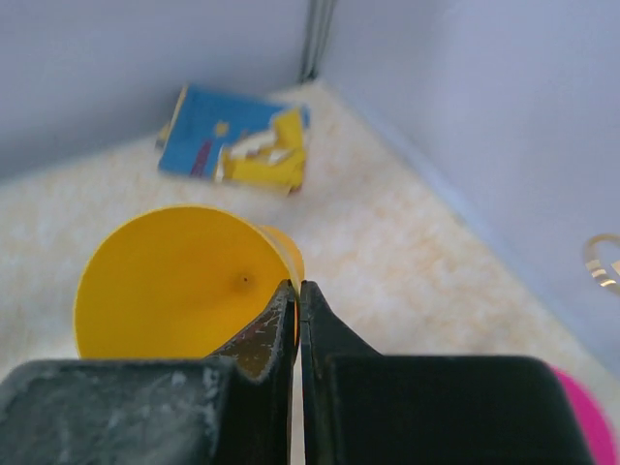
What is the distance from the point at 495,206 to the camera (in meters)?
0.625

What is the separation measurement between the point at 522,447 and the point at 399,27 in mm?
714

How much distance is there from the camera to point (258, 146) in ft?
2.158

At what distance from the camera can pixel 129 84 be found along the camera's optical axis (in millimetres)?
631

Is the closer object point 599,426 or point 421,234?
point 599,426

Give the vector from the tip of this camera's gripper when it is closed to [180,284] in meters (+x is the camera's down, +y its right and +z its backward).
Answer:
(0.003, -0.057, -0.028)

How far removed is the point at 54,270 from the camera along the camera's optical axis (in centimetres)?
50.9

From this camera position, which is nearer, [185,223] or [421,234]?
[185,223]

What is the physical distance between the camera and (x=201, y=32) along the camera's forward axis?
63.6 centimetres

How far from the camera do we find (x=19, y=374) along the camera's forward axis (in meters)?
0.034

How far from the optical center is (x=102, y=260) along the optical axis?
0.140 m

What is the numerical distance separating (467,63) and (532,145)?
0.154m

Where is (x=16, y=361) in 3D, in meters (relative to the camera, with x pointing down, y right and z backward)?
(0.150, -0.348, -0.445)

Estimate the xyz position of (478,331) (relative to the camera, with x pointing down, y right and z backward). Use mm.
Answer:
(141, 247, -554)

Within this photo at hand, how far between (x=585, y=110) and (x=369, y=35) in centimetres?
38.7

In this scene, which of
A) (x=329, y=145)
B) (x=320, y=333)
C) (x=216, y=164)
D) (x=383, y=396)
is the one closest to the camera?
(x=383, y=396)

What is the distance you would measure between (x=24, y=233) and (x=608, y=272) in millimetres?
819

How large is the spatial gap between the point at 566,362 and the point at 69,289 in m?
0.706

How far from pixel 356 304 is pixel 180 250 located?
16.19 inches

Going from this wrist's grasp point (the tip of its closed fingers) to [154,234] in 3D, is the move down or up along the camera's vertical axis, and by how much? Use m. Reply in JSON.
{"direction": "up", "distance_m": 0.020}

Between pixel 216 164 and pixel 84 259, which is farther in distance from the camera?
pixel 216 164

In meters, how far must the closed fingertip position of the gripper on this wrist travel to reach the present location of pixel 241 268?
0.052

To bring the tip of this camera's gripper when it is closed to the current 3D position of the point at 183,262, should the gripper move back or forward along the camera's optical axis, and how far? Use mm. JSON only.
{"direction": "forward", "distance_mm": 24}

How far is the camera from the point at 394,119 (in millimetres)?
727

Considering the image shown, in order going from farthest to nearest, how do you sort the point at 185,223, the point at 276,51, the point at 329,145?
1. the point at 276,51
2. the point at 329,145
3. the point at 185,223

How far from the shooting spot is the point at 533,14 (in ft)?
1.512

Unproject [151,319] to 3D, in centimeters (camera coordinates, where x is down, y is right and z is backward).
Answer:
(3.7, -7.0, -16.7)
